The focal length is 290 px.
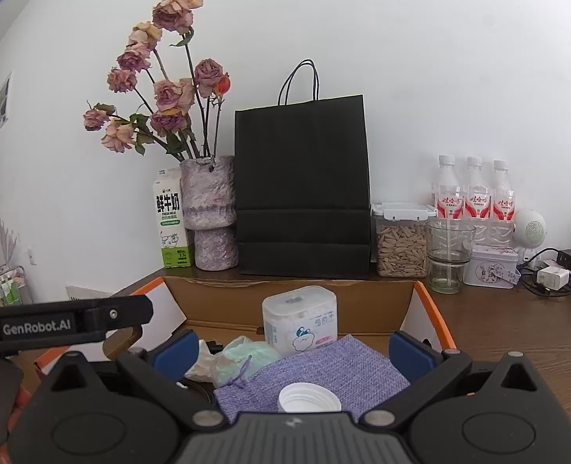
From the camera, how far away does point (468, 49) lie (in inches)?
17.50

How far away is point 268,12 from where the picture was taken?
55.8 centimetres

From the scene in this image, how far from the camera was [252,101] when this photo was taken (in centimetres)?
61.6

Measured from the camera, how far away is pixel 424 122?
0.517m

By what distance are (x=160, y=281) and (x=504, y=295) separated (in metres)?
0.528

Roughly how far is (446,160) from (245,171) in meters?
0.384

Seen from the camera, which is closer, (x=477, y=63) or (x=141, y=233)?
(x=477, y=63)

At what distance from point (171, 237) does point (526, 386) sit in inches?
26.66

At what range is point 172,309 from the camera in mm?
359

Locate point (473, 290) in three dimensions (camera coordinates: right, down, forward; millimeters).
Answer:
(314, 91, 408)

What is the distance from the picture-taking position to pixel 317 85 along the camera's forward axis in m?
0.565

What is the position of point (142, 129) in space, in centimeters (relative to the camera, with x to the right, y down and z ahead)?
(-31.6, -23.5, 56.5)

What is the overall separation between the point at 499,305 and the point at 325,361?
1.044 feet

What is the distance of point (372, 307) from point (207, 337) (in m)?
0.204

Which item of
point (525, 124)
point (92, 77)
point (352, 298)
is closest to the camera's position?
point (352, 298)

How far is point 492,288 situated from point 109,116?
86.4cm

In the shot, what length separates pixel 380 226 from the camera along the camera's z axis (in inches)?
19.13

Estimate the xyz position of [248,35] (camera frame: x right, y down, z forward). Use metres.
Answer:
(-0.092, -0.478, 0.585)

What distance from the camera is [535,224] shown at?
1.377ft

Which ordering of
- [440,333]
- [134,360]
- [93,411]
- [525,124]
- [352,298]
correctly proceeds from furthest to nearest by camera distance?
[525,124], [352,298], [440,333], [134,360], [93,411]

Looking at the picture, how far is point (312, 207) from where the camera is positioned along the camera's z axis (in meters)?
0.514

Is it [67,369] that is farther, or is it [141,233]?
[141,233]

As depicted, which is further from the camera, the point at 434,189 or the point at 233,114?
the point at 233,114
